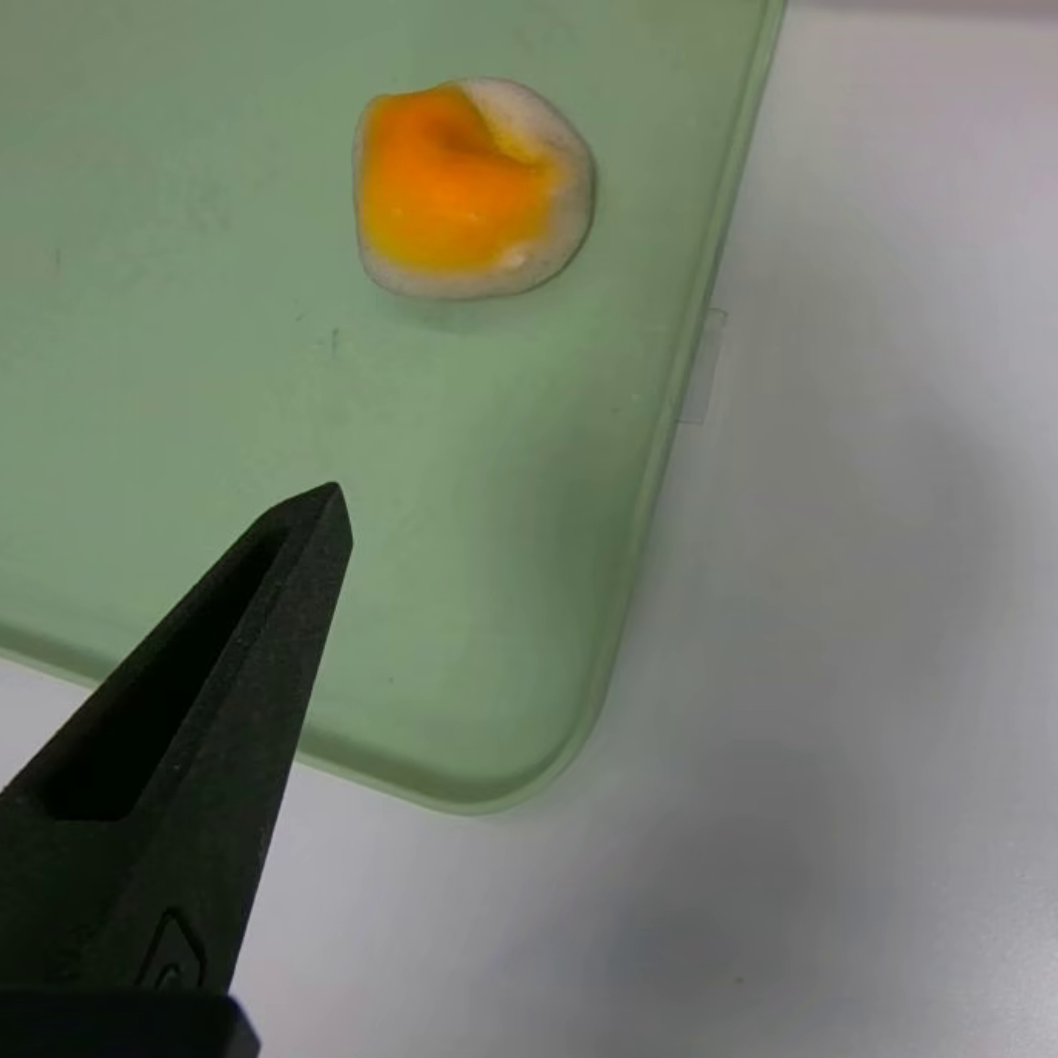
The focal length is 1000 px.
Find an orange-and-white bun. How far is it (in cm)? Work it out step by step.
Location: (473, 164)
Edge pixels: (354, 192), (591, 183)
Size in pixels = sqrt((591 - 354)^2 + (192 - 183)^2) = 237 px
Real size ≈ 5.9 cm
Depth = focal length * real size / size in pixels = 1000 * 5.9 / 237 = 24.9 cm
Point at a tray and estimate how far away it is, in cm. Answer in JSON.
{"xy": [28, 344], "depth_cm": 32.1}
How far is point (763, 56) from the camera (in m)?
0.263
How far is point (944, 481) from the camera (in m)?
0.236
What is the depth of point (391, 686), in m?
0.268
